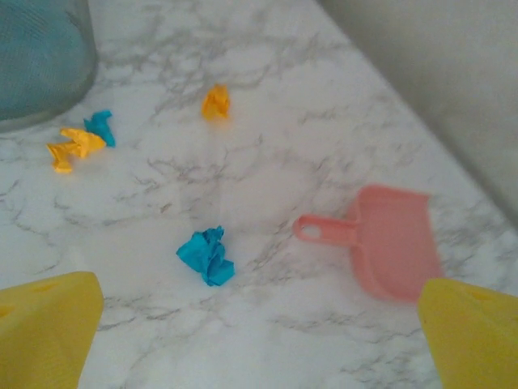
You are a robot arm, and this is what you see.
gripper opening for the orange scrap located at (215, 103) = 1.4 inches
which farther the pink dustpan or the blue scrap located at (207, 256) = The pink dustpan
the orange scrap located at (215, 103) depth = 15.8 inches
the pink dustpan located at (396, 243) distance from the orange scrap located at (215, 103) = 11.1 inches
